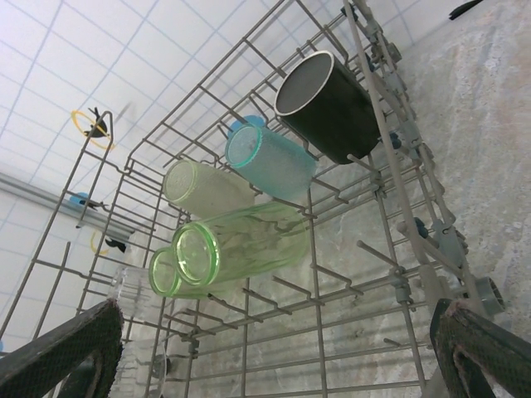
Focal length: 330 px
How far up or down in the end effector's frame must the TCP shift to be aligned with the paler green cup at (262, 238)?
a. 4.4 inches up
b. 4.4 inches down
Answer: b. 4.4 inches down
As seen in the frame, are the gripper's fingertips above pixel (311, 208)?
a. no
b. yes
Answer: a. no
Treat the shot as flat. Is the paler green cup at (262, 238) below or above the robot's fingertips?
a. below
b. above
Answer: b. above
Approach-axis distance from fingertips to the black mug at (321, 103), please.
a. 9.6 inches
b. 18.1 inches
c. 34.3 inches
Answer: a. 9.6 inches
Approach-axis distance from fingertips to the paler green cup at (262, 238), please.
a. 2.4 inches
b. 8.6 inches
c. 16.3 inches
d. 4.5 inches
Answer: b. 8.6 inches
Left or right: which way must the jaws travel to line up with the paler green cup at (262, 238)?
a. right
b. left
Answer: b. left
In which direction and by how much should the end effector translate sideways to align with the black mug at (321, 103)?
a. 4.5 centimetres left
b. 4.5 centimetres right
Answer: b. 4.5 centimetres right
